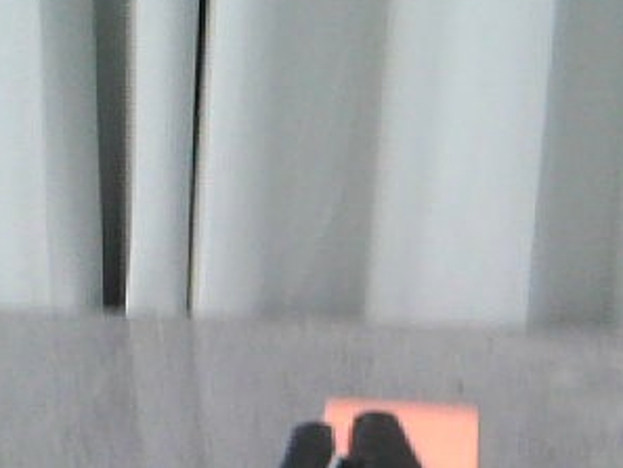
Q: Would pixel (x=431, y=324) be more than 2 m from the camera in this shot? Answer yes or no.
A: no
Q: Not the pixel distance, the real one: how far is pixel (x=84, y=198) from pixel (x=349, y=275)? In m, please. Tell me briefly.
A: Looks like 0.190 m.
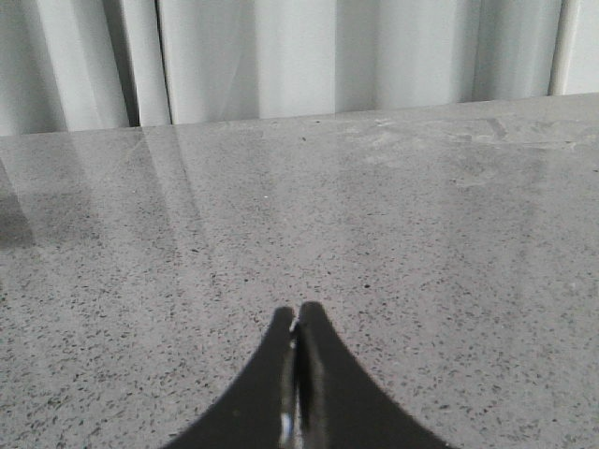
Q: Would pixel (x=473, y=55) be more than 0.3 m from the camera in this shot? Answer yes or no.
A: yes
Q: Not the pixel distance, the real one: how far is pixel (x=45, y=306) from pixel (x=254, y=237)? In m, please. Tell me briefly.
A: Looks like 0.139 m.
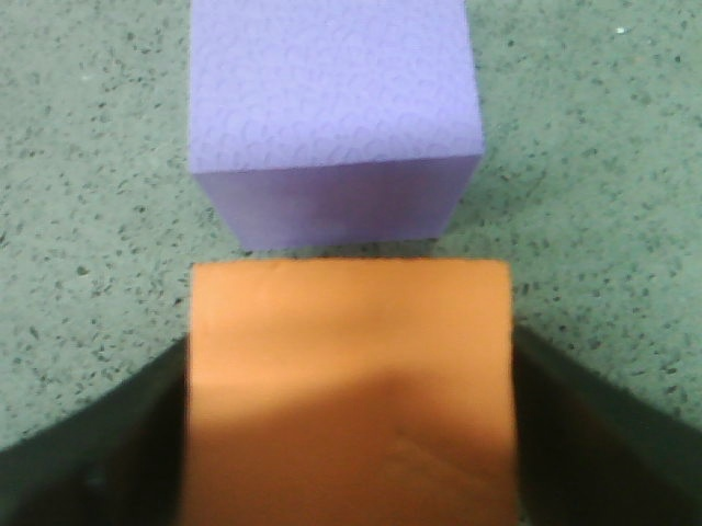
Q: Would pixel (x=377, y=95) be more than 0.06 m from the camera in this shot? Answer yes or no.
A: yes
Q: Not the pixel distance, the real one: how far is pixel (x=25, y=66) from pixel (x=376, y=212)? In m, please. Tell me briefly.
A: Looks like 0.137 m.
